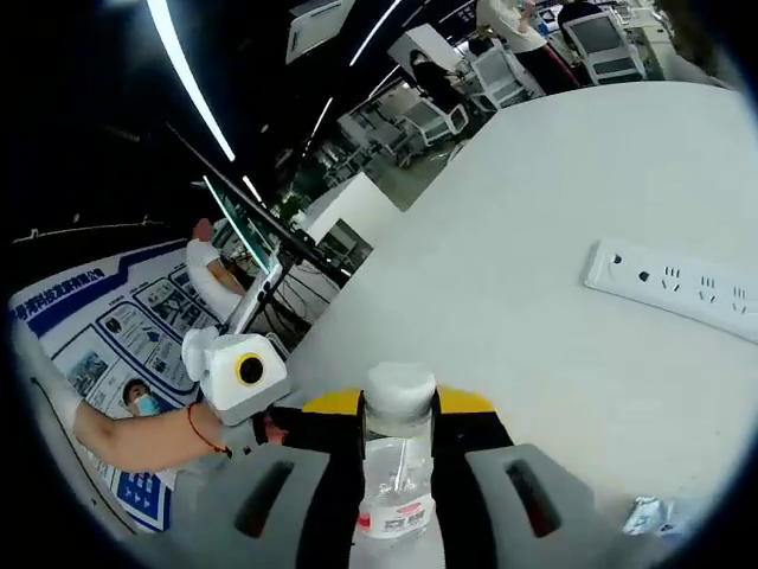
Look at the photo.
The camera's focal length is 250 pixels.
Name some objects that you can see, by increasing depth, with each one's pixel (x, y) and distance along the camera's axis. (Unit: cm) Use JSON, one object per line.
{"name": "office chair", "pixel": [499, 84], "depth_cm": 179.0}
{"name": "office chair", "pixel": [432, 123], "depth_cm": 249.3}

